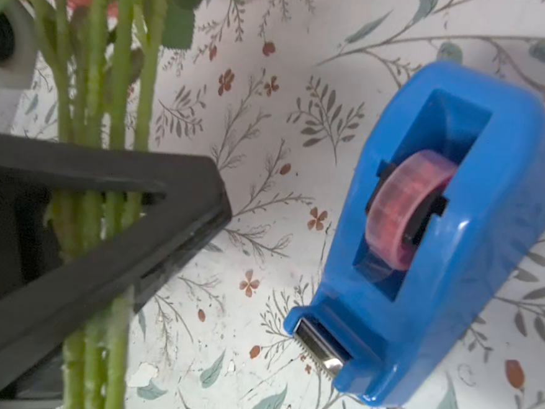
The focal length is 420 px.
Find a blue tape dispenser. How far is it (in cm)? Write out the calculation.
Pixel: (462, 175)
Edges: (320, 363), (523, 90)
Apparent size = √((523 - 320)² + (363 - 90)²) = 340 px
Actual size ≈ 10.7 cm
Distance = focal length × actual size / apparent size = 420 × 10.7 / 340 = 13.2 cm
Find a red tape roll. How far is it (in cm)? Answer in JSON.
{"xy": [425, 173], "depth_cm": 13.2}
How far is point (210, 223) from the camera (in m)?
0.124
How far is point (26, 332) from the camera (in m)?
0.097
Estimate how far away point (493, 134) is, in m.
0.127
